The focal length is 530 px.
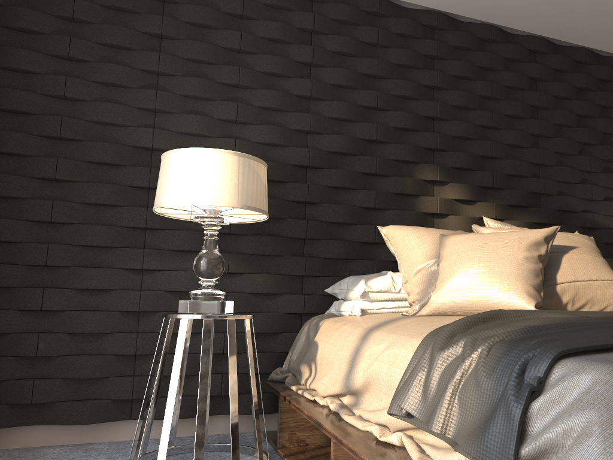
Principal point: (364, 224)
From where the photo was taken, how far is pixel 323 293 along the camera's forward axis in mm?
2834

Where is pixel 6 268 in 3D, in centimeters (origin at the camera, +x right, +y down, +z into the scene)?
(-157, 19, 231)

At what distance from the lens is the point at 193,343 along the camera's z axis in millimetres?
2576

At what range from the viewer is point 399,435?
1444 millimetres

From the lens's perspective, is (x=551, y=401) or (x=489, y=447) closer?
(x=551, y=401)

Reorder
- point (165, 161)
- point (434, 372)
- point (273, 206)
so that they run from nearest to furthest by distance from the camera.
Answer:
point (434, 372)
point (165, 161)
point (273, 206)

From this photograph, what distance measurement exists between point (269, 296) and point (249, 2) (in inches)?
62.9

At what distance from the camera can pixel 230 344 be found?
1.99m

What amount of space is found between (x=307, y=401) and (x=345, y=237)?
1036 millimetres

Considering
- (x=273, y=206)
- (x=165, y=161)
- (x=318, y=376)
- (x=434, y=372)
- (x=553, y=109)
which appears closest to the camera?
(x=434, y=372)

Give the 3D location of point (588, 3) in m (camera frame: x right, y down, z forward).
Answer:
(1.38, -1.35, 3.23)

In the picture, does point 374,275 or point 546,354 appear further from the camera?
point 374,275

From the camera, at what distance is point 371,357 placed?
5.88ft

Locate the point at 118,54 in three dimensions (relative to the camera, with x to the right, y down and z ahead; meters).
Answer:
(-1.23, -0.85, 2.63)

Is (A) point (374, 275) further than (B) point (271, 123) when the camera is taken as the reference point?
No

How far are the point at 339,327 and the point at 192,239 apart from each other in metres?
0.90

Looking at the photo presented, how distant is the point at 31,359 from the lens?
2331mm

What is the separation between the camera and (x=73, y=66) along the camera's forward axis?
2549 millimetres

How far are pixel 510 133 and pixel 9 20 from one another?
9.17ft

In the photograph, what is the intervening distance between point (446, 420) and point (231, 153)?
1.31m

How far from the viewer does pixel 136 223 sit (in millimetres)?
2528

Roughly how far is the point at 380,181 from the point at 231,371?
1.48 meters

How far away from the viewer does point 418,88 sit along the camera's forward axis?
321cm
